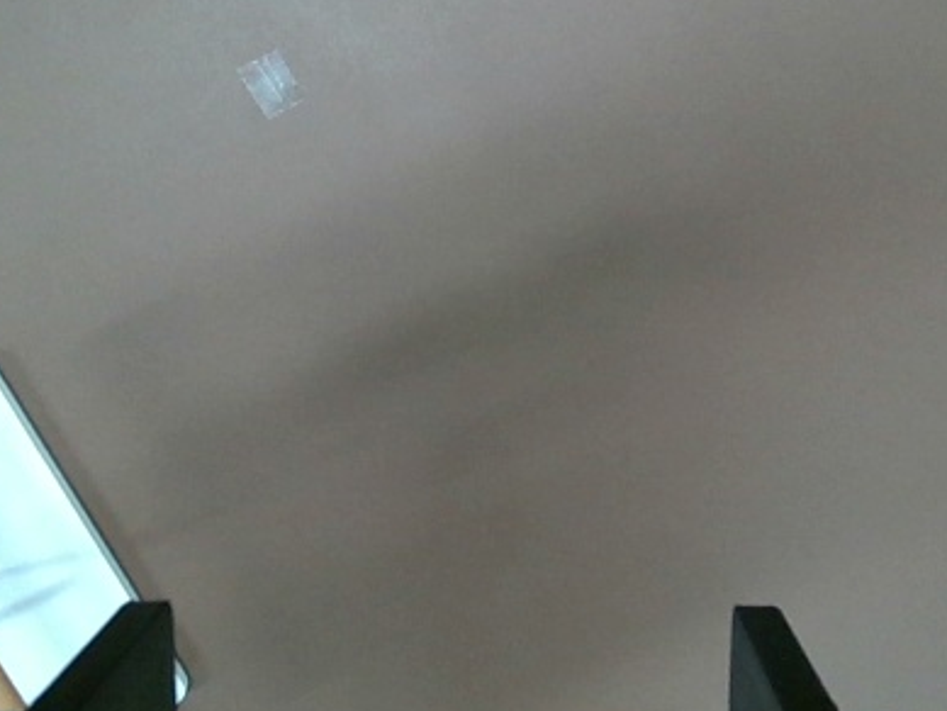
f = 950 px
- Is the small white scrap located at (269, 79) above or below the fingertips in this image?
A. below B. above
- B
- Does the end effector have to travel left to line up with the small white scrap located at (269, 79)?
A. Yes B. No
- A
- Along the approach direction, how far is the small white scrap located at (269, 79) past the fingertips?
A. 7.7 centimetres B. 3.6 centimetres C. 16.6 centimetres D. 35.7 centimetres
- D
